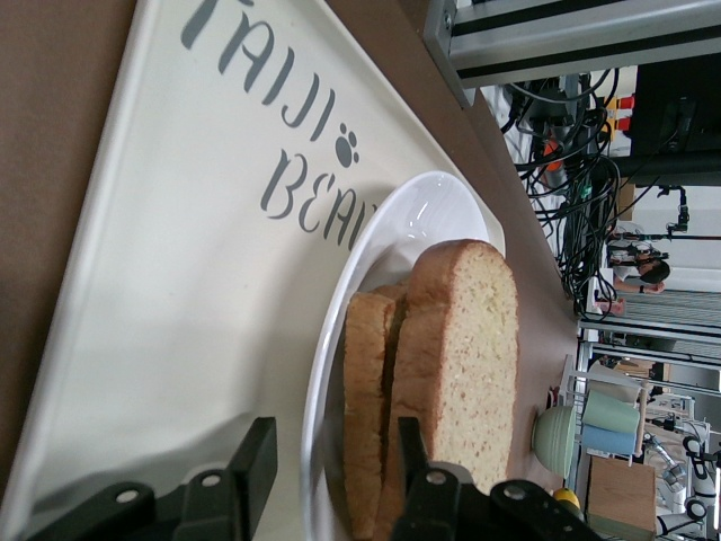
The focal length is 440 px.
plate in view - Yes.
